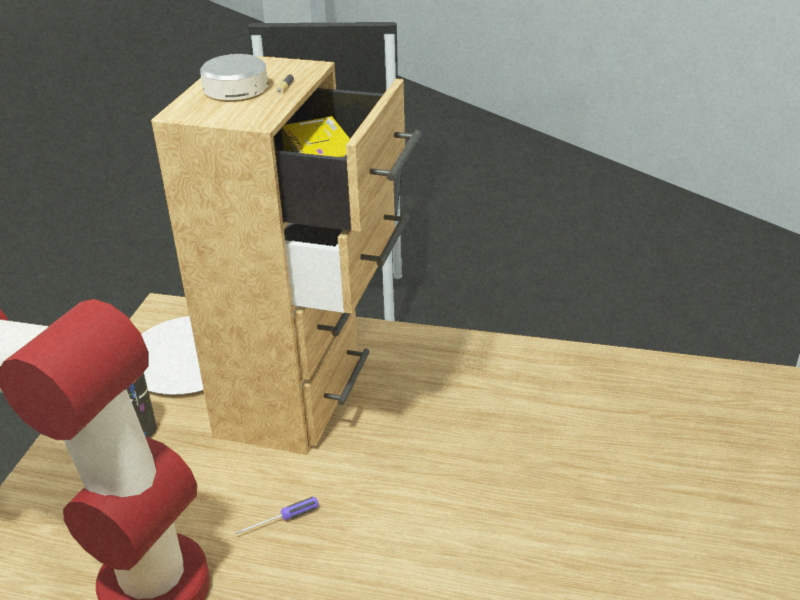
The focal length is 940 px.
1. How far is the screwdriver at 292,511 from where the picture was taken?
4.3 feet
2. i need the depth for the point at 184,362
5.3 feet
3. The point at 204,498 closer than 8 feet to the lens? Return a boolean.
true
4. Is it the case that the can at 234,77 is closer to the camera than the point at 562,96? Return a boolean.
true
